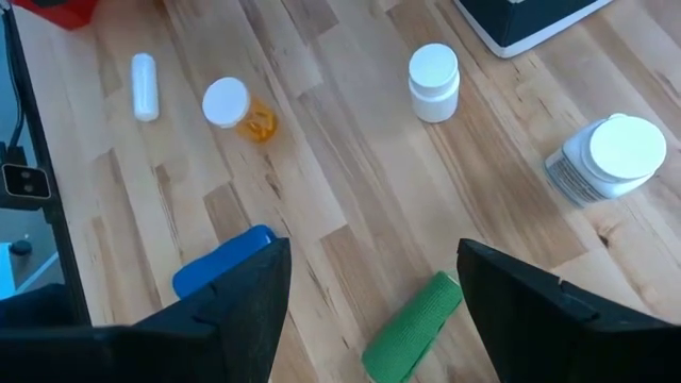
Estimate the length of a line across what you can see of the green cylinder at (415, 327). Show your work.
Actual size ≈ 3.6 cm
Edges: (396, 315), (434, 340)
Size in pixels = √((434 − 396)² + (340 − 315)²) = 45 px
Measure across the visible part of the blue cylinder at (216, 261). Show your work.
Actual size ≈ 11.3 cm
Edges: (173, 289), (269, 228)
Size in pixels = √((269 − 173)² + (289 − 228)²) = 114 px
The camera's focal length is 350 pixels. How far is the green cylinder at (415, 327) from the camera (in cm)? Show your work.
Depth = focal length × actual size ÷ size in pixels = 350 × 3.6 ÷ 45 = 28.0 cm
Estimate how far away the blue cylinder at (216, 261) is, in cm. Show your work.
Depth = focal length × actual size ÷ size in pixels = 350 × 11.3 ÷ 114 = 34.7 cm
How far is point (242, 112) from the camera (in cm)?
30.5
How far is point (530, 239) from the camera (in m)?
0.29
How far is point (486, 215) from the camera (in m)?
0.30
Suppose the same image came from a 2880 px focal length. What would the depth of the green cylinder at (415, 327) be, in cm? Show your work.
Depth = focal length × actual size ÷ size in pixels = 2880 × 3.6 ÷ 45 = 230.4 cm
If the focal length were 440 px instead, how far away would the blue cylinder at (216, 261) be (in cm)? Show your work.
Depth = focal length × actual size ÷ size in pixels = 440 × 11.3 ÷ 114 = 43.6 cm
